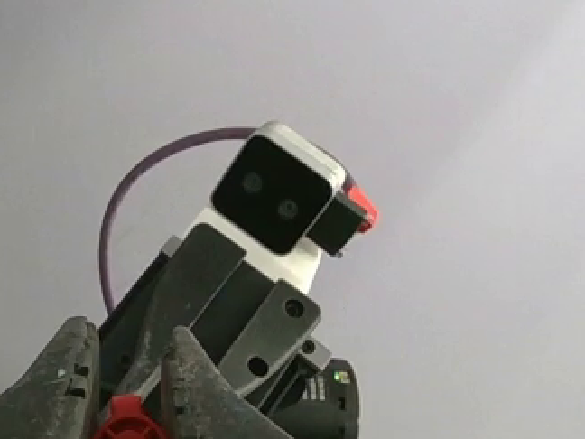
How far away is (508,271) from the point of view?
807 millimetres

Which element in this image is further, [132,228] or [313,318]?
[132,228]

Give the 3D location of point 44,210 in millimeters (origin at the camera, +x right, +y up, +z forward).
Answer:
(-246, 10, 749)

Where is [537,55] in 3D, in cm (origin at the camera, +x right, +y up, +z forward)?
(22.8, 15.7, 81.2)

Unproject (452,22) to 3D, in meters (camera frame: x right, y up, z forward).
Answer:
(0.149, 0.190, 0.805)

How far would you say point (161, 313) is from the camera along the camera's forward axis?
0.898ft

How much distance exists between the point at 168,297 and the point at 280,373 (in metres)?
0.06

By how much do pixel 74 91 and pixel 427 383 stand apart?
1.477 feet

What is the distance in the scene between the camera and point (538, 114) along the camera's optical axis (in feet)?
2.66

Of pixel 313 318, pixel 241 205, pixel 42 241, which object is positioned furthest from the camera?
pixel 42 241

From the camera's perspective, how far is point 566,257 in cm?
81.4

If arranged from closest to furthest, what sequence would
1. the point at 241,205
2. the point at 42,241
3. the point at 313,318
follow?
the point at 313,318 < the point at 241,205 < the point at 42,241

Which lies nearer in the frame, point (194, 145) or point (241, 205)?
point (241, 205)

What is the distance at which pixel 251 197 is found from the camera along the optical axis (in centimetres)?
32.8

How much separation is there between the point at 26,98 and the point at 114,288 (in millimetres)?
208

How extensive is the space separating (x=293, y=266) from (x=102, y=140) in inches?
18.82

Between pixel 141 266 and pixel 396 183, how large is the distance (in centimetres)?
26.1

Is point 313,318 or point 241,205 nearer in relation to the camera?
point 313,318

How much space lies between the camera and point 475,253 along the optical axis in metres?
0.80

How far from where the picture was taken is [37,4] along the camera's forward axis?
748 mm

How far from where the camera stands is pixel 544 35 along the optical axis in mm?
813

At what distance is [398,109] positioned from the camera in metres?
0.80
